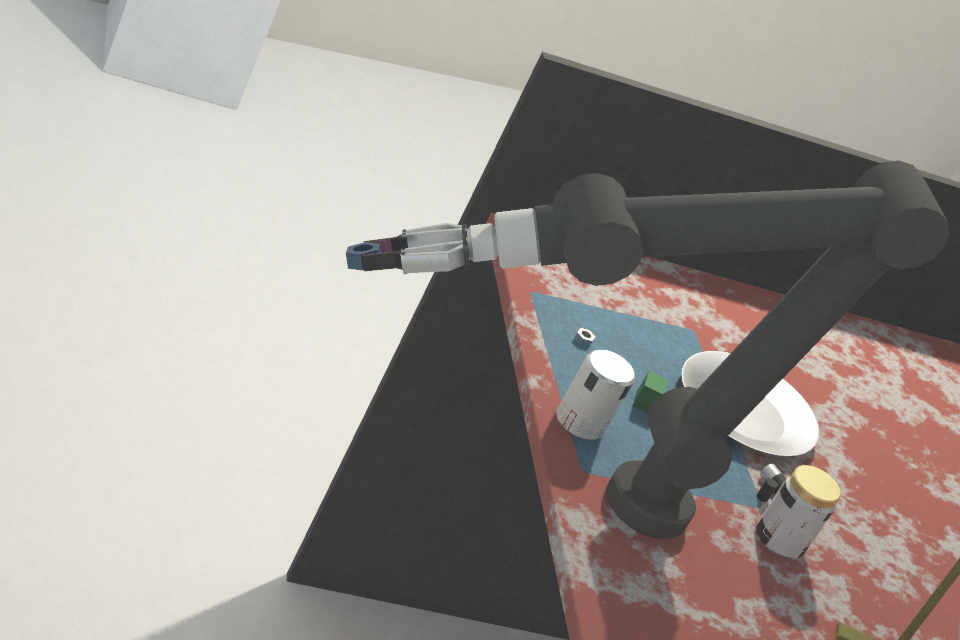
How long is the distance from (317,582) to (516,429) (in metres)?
0.506

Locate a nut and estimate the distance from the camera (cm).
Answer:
(358, 253), 231.7 cm

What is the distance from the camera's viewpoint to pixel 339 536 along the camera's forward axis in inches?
142.38

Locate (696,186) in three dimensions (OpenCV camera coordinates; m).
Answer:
(0.354, -0.218, 3.221)

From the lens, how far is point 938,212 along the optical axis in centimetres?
235.4

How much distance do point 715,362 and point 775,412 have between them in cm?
11.8

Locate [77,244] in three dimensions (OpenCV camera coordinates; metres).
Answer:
(-0.863, -0.162, 4.221)

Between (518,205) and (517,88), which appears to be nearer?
(518,205)

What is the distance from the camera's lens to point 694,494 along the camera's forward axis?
2741 millimetres

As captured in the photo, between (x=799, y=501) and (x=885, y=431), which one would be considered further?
(x=885, y=431)

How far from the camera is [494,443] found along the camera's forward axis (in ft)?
11.545

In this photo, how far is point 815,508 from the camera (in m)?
2.655

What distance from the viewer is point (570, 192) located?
2328 mm

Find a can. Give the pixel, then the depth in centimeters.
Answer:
(595,395), 268.9 centimeters

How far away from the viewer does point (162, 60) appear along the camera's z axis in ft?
15.746

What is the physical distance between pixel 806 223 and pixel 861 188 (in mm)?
96

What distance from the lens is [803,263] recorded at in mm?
3347

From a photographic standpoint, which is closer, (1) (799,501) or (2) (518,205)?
(1) (799,501)

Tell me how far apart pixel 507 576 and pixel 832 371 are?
2.852 ft
